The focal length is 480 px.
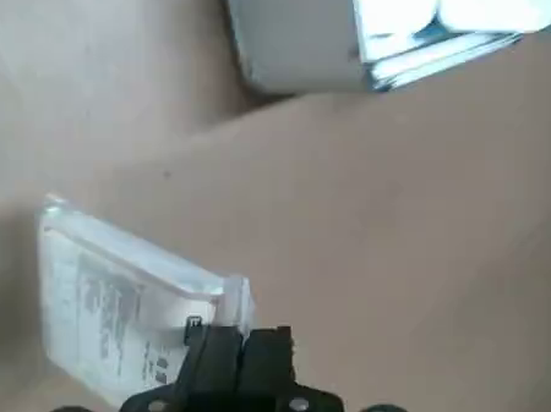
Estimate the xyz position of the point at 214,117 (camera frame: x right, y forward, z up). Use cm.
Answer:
(-4.0, 31.0, 5.8)

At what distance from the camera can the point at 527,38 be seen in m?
0.54

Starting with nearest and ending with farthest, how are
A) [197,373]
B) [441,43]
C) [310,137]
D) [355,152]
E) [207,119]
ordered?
[197,373] → [441,43] → [207,119] → [310,137] → [355,152]

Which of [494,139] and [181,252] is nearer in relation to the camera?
[181,252]

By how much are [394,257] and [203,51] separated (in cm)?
27.1

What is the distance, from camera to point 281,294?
375 mm

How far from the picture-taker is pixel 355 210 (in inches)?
16.16

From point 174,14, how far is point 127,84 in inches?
2.04

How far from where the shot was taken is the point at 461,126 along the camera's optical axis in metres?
0.49

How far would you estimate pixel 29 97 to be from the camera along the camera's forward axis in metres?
0.24

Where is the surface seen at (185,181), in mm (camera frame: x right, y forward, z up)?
(-58, 305, 16)

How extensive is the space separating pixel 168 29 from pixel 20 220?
13.7cm

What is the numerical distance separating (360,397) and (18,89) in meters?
0.40

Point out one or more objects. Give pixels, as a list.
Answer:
- medicine box (116, 302)

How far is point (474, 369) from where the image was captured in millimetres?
609

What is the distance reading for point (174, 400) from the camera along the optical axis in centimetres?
10.6

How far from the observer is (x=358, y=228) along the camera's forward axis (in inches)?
16.42

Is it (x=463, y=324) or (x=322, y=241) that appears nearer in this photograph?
(x=322, y=241)
